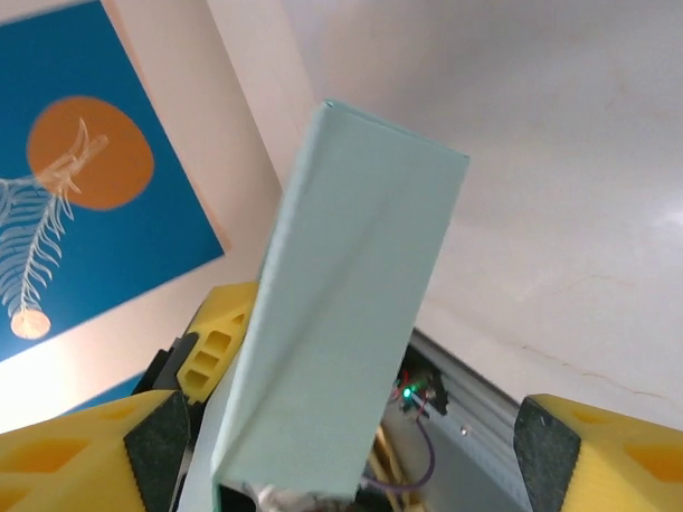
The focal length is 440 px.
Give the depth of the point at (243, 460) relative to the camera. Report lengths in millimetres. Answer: 117 millimetres
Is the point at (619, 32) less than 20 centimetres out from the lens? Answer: Yep
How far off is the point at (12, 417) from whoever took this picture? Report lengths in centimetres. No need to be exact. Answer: 68 centimetres
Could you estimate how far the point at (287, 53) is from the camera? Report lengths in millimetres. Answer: 428 millimetres
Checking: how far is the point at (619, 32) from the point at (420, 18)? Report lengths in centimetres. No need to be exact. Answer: 11 centimetres
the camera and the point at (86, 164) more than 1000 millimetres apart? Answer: Nope
